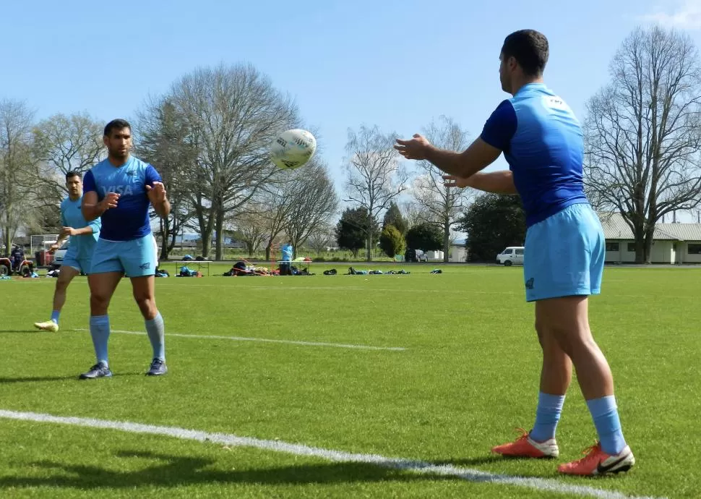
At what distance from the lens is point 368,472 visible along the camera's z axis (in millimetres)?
3348

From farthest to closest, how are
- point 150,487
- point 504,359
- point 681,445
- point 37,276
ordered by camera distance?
point 37,276, point 504,359, point 681,445, point 150,487

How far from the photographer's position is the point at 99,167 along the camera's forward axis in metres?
6.09

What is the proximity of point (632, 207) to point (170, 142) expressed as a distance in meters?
40.8

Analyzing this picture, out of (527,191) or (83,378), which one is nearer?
(527,191)

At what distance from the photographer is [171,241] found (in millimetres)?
69625

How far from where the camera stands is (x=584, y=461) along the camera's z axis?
3.33 meters

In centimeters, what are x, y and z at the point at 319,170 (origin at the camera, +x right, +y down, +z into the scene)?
(-280, -722, 6353)

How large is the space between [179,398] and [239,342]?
3149 mm

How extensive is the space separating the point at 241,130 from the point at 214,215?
768cm

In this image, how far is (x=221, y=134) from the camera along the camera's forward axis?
54094mm

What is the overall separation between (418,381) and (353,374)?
62 centimetres

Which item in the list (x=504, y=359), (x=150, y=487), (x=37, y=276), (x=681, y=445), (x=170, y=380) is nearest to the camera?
(x=150, y=487)

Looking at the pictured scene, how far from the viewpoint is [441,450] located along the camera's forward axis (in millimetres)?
3734

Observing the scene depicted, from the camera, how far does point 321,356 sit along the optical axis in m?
7.09

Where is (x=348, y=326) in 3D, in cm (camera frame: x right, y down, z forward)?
(-3, 110, 995)

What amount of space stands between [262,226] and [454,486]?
65068 mm

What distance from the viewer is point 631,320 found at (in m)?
11.0

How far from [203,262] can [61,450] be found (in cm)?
4067

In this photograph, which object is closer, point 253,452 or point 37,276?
point 253,452

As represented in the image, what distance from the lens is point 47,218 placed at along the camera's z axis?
74.6 metres

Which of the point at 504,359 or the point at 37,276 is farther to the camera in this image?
the point at 37,276

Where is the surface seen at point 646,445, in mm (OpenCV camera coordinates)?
(1616, 1072, 3805)
